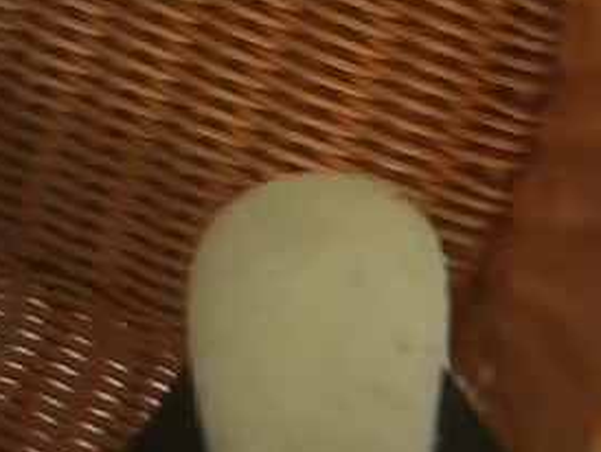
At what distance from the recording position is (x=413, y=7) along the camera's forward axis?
273mm

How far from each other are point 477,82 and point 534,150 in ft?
0.073

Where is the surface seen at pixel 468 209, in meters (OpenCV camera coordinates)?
(0.042, -0.004, 0.284)

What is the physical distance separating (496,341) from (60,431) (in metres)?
0.103

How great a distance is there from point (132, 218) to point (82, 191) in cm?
1.5

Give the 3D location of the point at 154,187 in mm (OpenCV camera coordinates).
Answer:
(-38, -10, 292)

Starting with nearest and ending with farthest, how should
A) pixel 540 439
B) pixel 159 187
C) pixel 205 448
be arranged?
pixel 205 448
pixel 540 439
pixel 159 187

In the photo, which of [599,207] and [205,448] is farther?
[599,207]

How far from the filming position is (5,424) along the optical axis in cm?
26.1

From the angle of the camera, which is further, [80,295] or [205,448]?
[80,295]

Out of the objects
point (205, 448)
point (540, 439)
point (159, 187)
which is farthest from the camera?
point (159, 187)

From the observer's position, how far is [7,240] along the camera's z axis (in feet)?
0.984

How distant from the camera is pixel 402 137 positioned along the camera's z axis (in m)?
0.282

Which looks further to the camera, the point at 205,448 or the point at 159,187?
the point at 159,187

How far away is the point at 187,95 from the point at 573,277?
105 millimetres

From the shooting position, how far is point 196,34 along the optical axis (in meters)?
0.280

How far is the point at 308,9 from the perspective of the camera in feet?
0.901

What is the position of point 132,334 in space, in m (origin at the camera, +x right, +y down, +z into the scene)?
(-0.044, 0.028, 0.297)

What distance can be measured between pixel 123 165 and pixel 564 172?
0.111 metres

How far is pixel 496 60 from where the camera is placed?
0.274 metres

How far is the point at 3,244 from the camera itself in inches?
11.83

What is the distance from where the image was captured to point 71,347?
28.6 cm
